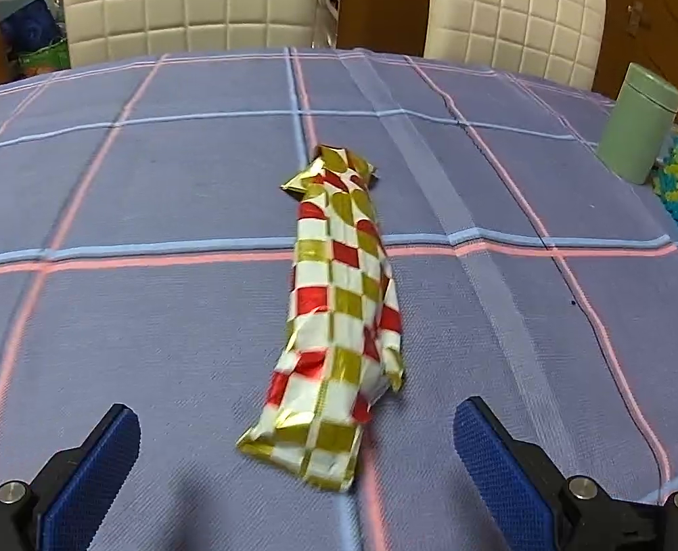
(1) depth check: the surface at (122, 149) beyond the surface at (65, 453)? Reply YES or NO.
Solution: YES
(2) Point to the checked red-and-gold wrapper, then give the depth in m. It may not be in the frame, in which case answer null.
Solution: (340, 322), 0.14 meters
